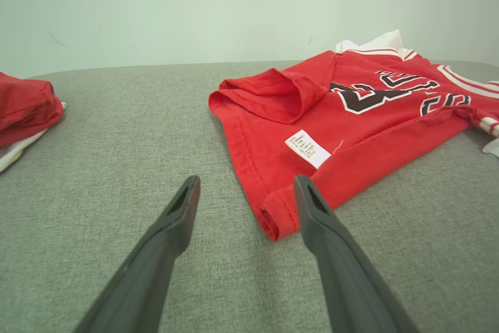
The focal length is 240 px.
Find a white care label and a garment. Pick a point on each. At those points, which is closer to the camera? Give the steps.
White care label: at (300, 142), depth ~ 18.3 cm
Garment: at (380, 104), depth ~ 24.7 cm
Compare the depths: 18.3 < 24.7
Answer: white care label
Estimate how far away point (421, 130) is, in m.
0.22
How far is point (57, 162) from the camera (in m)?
0.19
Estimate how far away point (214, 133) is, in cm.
22.3
